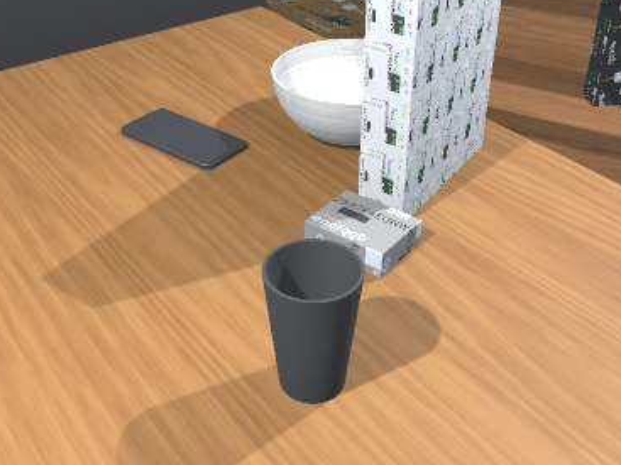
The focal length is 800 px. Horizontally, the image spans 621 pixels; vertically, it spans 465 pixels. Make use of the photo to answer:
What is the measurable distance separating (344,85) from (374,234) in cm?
33.5

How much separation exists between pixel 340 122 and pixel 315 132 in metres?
0.045

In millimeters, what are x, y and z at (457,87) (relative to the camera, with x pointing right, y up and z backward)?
(154, 152, -834)

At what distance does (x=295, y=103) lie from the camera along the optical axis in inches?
35.63

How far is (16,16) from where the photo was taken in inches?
43.92

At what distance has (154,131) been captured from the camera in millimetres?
977

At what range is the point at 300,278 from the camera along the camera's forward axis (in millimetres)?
635

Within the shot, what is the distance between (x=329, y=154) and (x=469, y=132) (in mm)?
164

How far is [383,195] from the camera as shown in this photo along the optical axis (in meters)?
0.819

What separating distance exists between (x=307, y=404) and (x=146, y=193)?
348 millimetres

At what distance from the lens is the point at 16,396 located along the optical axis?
0.637 metres

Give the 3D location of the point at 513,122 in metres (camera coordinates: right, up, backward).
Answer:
(0.534, 0.290, -2.114)

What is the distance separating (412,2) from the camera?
0.691 meters

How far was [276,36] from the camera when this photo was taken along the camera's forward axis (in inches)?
49.25

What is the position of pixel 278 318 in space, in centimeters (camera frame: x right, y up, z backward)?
(-2.3, -6.2, -58.7)

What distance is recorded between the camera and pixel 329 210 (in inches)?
31.57

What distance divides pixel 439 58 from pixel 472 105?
0.140 meters
